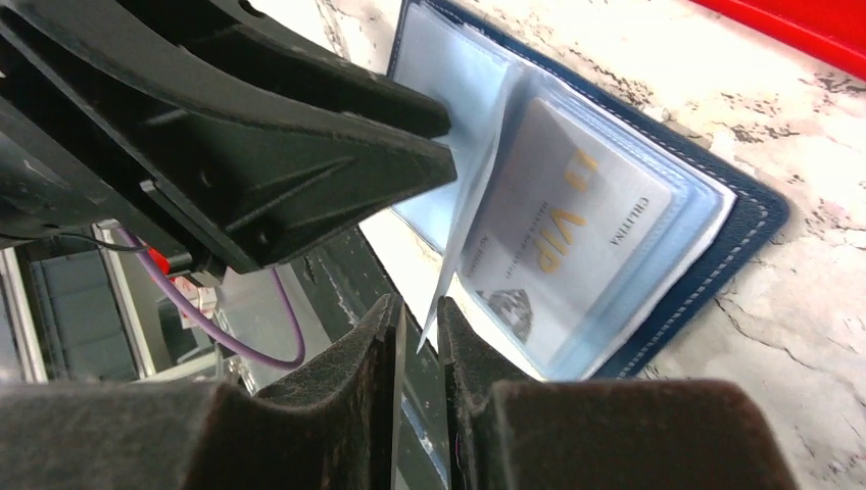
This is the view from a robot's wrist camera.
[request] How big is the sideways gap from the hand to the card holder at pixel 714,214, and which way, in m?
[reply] right: 0.079 m
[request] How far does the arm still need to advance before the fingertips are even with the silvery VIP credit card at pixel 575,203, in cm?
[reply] 2.4 cm
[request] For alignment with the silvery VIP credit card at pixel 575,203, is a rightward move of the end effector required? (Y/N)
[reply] Y
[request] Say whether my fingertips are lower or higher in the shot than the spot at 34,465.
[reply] higher
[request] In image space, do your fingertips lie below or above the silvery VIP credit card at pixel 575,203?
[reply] below
